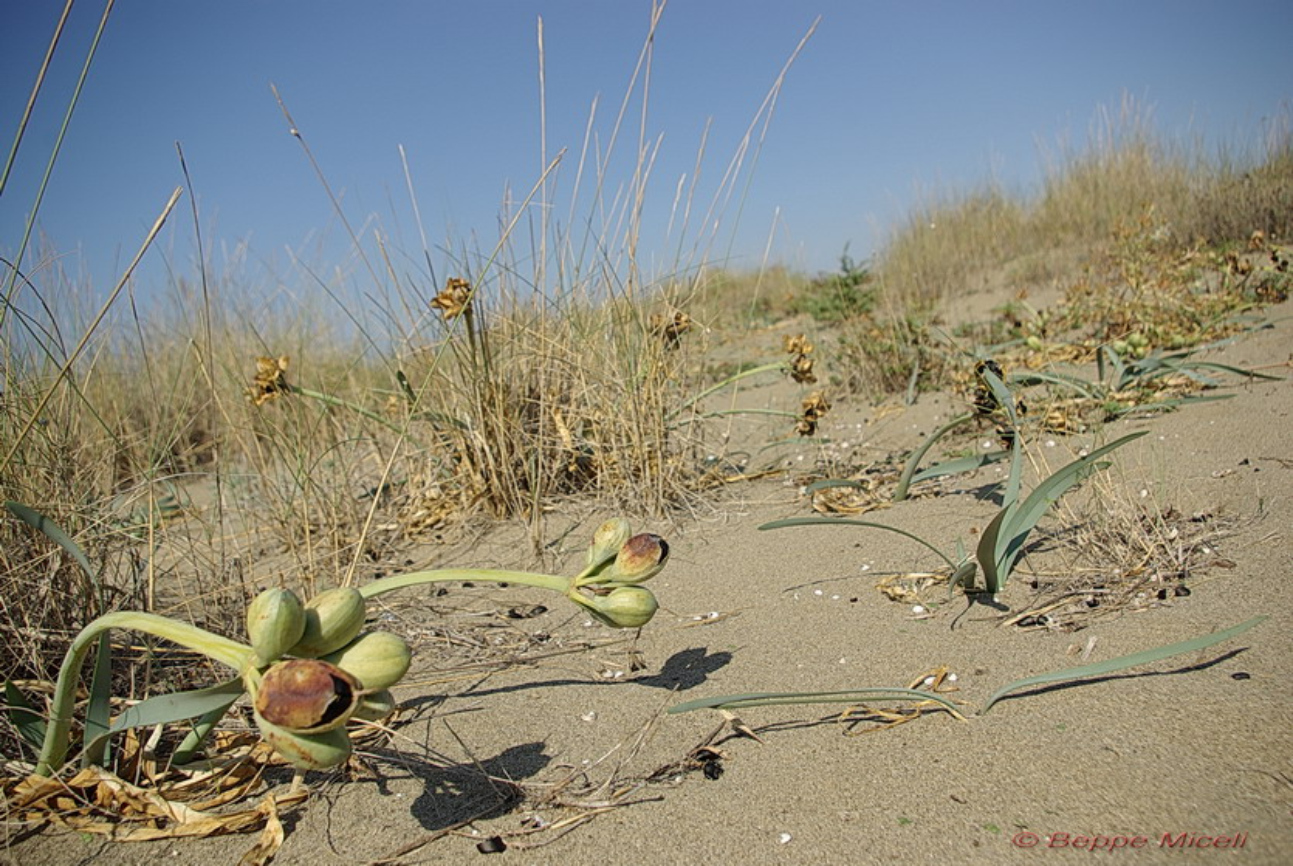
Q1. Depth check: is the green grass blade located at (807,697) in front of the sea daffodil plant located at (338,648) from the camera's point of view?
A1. nope

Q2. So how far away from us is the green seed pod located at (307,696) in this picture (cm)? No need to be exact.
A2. 37 cm

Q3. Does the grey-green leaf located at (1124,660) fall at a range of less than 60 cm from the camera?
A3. yep

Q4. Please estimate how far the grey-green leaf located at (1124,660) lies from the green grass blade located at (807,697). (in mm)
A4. 141 mm

